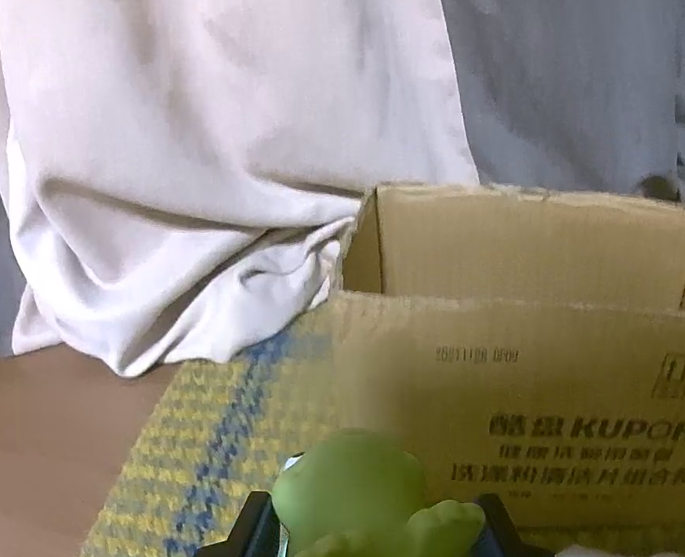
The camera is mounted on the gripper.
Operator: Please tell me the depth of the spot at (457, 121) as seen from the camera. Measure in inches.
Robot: About 17.0 in
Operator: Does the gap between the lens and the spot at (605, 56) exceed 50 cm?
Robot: No
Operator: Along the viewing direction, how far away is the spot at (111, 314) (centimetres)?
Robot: About 37.9 cm
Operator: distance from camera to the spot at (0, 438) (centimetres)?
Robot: About 36.2 cm
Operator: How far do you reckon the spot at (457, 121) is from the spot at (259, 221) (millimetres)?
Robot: About 204 mm
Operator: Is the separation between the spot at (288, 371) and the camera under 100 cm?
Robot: Yes
